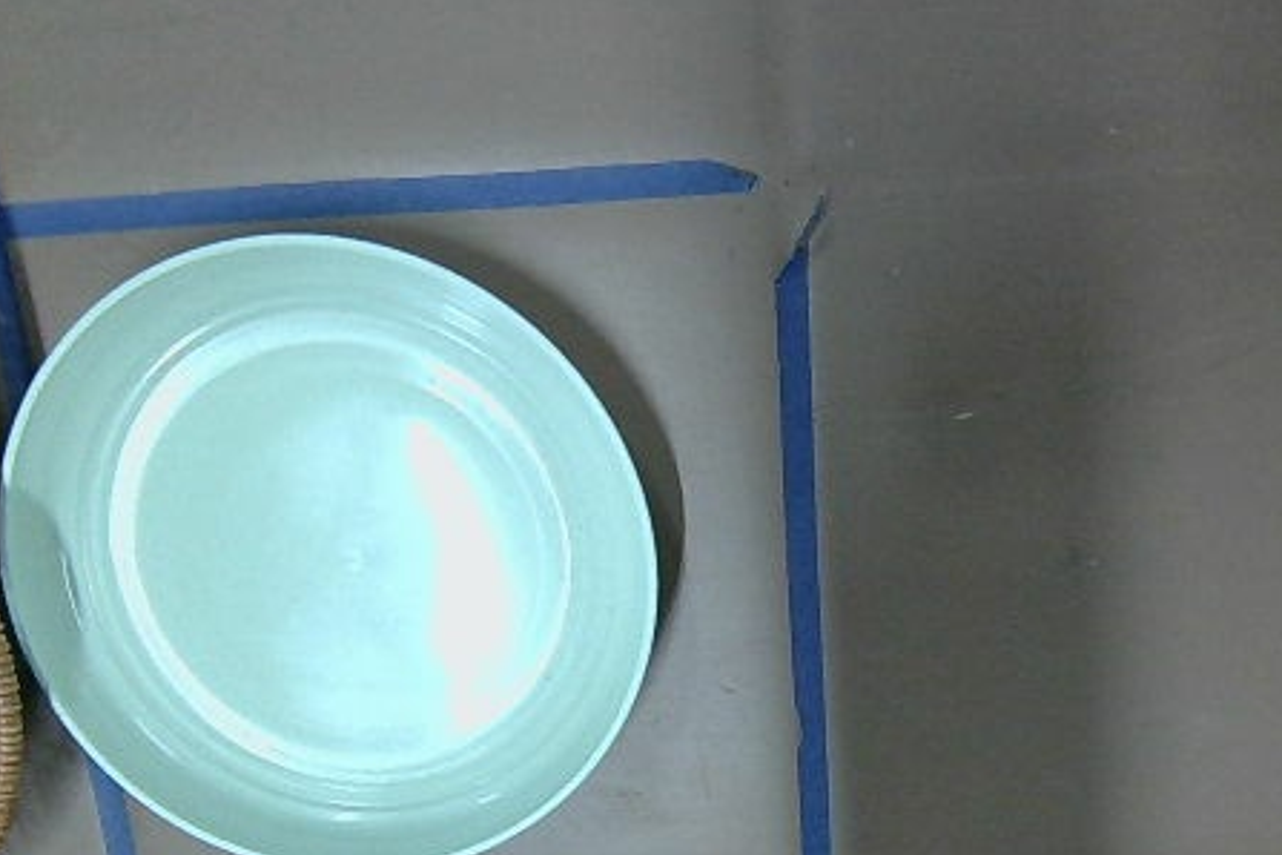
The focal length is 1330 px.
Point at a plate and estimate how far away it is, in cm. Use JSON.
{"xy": [328, 552], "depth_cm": 41.7}
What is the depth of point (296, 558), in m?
0.42
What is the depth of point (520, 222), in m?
0.39
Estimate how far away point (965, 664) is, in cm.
43.3
